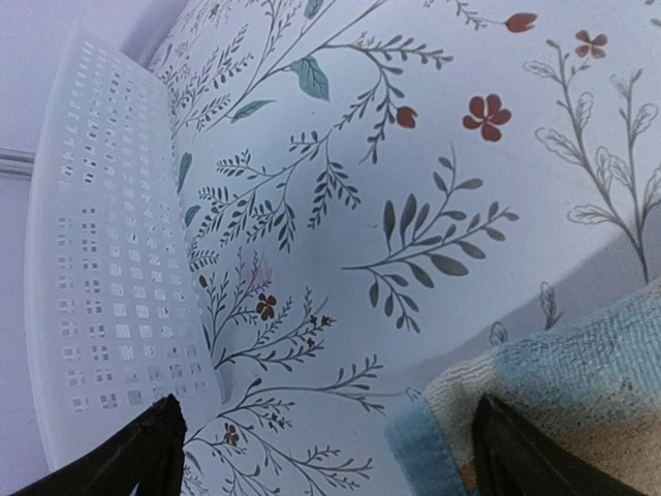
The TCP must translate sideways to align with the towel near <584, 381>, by 7.1 cm to the right.
